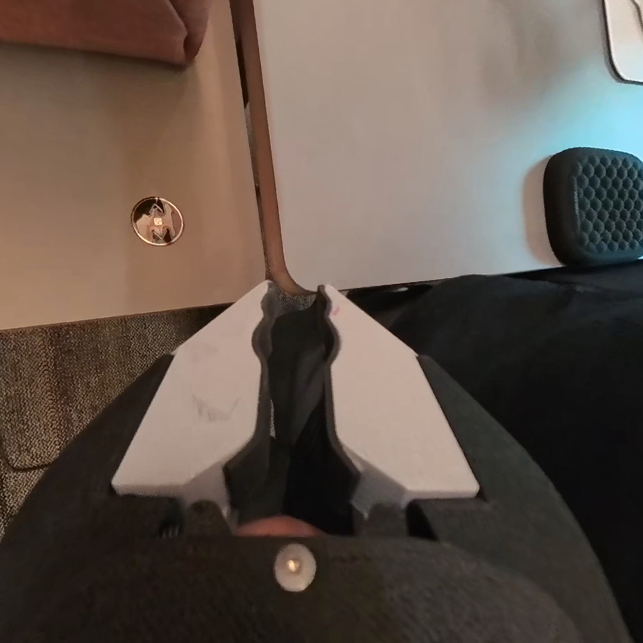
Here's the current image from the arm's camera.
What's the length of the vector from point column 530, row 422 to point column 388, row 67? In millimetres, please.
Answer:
about 286 mm
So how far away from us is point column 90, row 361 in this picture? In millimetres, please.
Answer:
about 843 mm
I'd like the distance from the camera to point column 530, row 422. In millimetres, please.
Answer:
about 175 mm
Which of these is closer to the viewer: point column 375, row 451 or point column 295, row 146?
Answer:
point column 375, row 451
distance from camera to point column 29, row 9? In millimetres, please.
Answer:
about 168 mm
